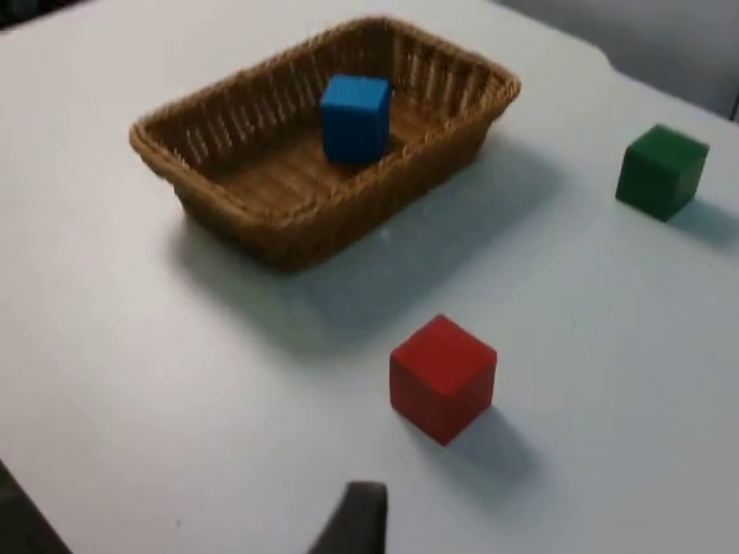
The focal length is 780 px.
> To close the gap between the green cube at pixel [661, 170] and the red cube at pixel [442, 378] by moving only the red cube at pixel [442, 378], which way should the arm slide it in the image, right or left?
A) left
B) right
B
> After a horizontal flip of the image, would the red cube at pixel [442, 378] sit on the left side of the green cube at pixel [661, 170]?
A) yes
B) no
B
> If a horizontal line swept up the image from its bottom edge, which would it touch first, the blue cube at pixel [354, 117] or the red cube at pixel [442, 378]?
A) the blue cube
B) the red cube
B
> With pixel rows counted downward from the top edge, which has the smaller row number, the red cube at pixel [442, 378] or the green cube at pixel [661, 170]?
A) the green cube
B) the red cube
A
